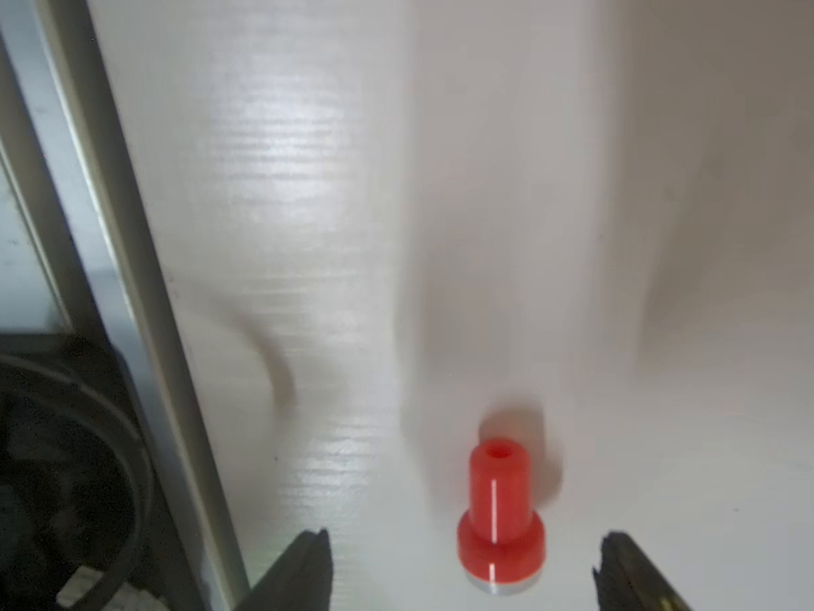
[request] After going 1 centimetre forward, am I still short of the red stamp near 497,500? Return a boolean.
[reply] true
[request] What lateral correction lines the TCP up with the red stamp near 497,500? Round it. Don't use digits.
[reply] right by one centimetre
